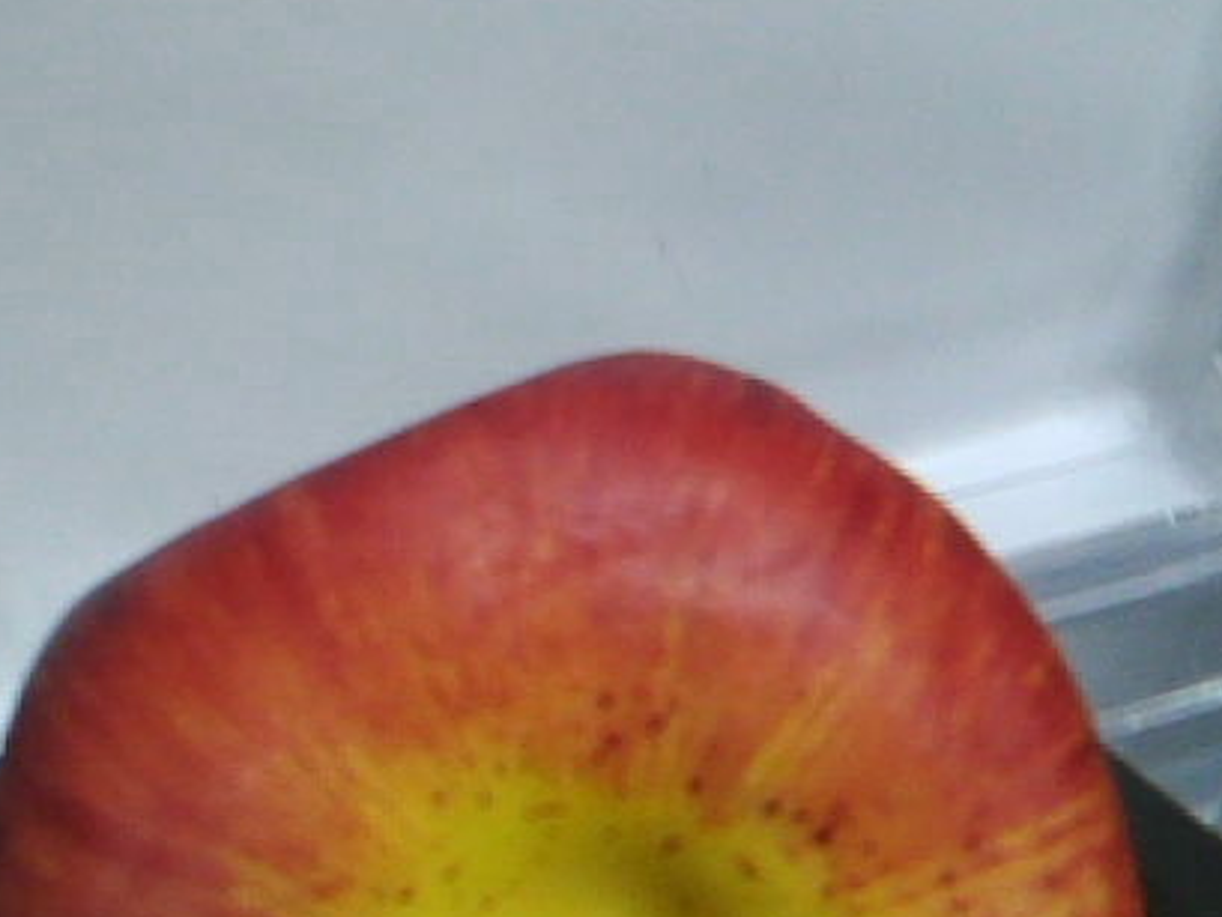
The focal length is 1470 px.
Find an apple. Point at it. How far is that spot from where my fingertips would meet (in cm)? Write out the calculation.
Where the fingertips would meet: pixel (579, 781), depth: about 12.0 cm
Apple: pixel (590, 784), depth: about 7.5 cm
Forward = object depth - fingertip depth = 7.5 - 12.0 = -4.5 cm
Right of the fingertips: about 0.0 cm
Down from the fingertips: about -1.1 cm
Straight-line distance = sqrt(forward^2 + right^2 + down^2) = sqrt((-4.5)^2 + 0.0^2 + (-1.1)^2) = 4.6 cm
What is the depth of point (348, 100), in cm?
23.6
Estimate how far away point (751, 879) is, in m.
0.075
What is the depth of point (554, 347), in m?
0.287
